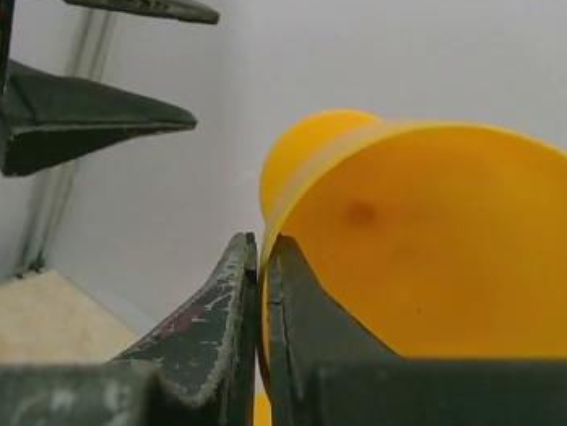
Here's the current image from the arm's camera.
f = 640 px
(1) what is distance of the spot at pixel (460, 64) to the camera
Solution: Its depth is about 23.9 inches.
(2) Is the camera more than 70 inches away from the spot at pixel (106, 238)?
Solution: No.
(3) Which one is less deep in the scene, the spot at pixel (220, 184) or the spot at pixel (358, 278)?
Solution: The spot at pixel (358, 278) sits closer.
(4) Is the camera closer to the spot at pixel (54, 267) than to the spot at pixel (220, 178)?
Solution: No.
